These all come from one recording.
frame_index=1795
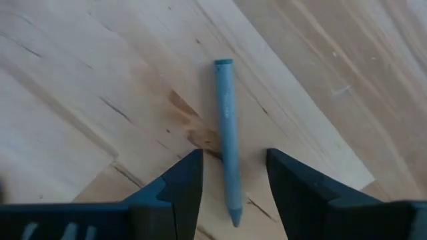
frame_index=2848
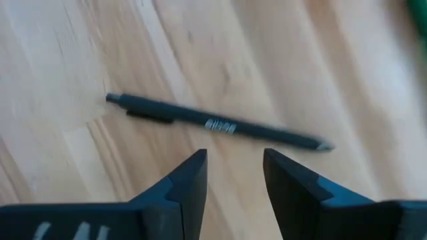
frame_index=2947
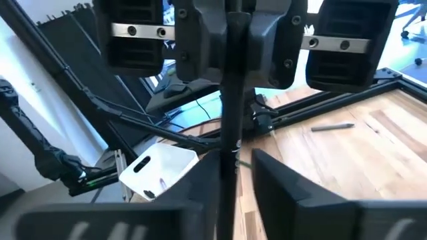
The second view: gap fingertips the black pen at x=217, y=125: 3.7 centimetres
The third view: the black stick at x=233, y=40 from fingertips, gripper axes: 0.4 centimetres left / 5.5 centimetres up / 0.3 centimetres forward
